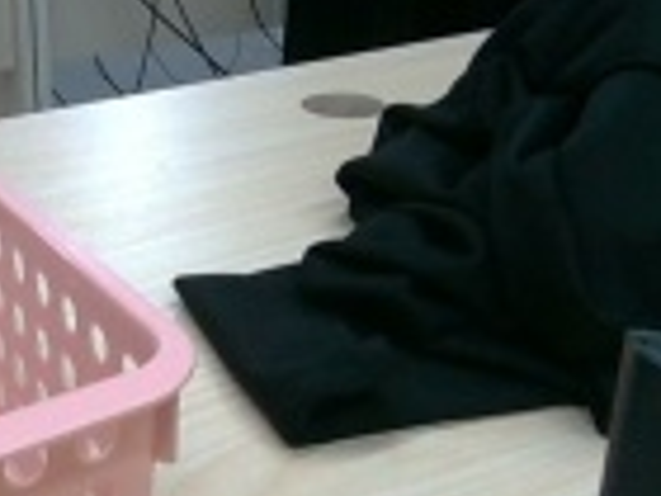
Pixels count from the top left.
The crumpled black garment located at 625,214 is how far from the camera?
0.342m.

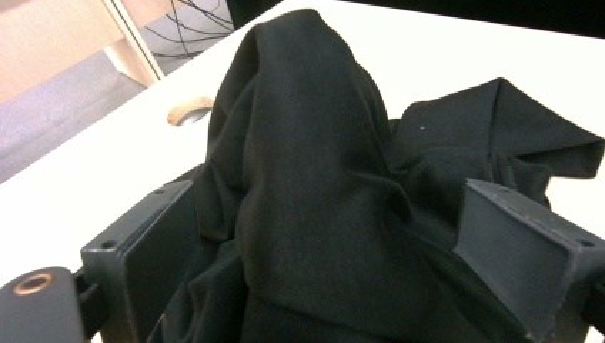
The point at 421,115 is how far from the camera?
0.197m.

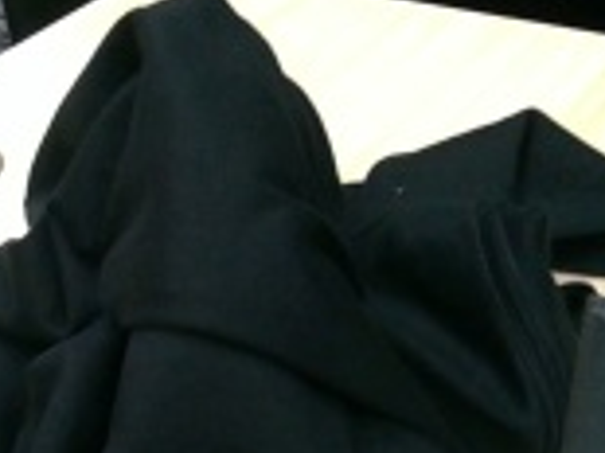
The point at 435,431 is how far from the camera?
0.198m.

